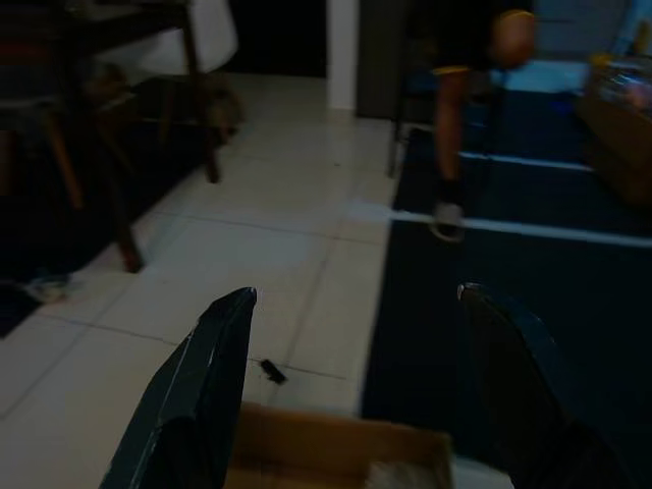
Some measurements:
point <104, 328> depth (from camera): 1068 millimeters
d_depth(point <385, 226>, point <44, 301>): 262 millimeters
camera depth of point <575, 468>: 68 millimeters
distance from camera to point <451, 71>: 1286 millimeters
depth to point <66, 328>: 1069 millimeters
